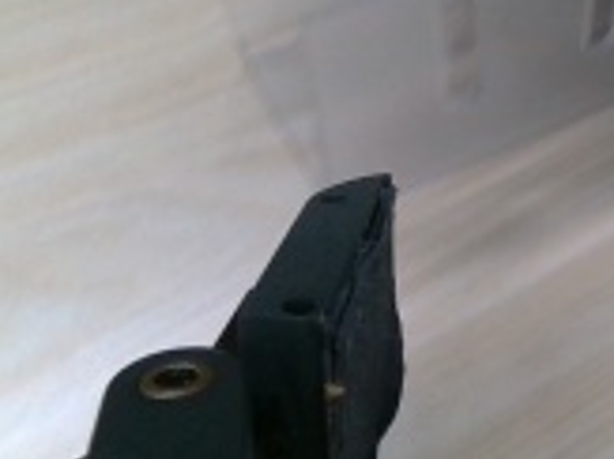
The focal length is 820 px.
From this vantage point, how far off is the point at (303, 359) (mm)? Close to 76 mm.
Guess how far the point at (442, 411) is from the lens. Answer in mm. I'd say 176 mm.
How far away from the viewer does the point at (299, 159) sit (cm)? 21.8 cm.
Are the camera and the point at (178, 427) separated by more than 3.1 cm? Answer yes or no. Yes
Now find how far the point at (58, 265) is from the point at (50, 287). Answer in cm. Approximately 0.6 cm.
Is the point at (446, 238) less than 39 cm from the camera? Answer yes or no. Yes
